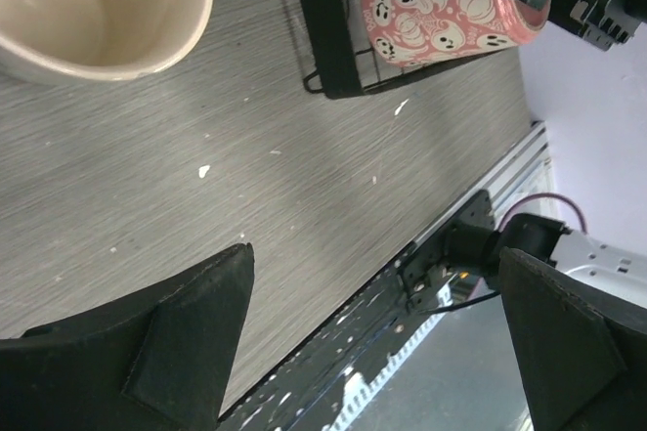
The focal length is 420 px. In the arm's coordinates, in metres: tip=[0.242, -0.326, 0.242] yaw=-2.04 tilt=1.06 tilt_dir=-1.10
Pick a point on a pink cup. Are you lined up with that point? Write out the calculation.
Pink cup: pixel (438, 17)
Where the gripper would land, going straight down: (155, 209)
Gap right in the picture ≈ 0.135 m
Gap up in the picture ≈ 0.131 m
Picture right, in the arm's axes = (cos(yaw), sin(yaw)) = (cos(-2.04), sin(-2.04)) = (-0.452, -0.892)
Picture up, in the arm's axes = (-sin(yaw), cos(yaw)) = (0.892, -0.452)
Move = gap right × picture right + gap up × picture up = 0.135 × (-0.452, -0.892) + 0.131 × (0.892, -0.452) = (0.056, -0.180) m
Target = tip + move = (0.242, -0.326) + (0.056, -0.180) = (0.298, -0.506) m
Length of the move = √(0.056² + (-0.180)²) = 0.189 m
Lined up (within 0.02 m)? 0.189 ≥ 0.02, so no
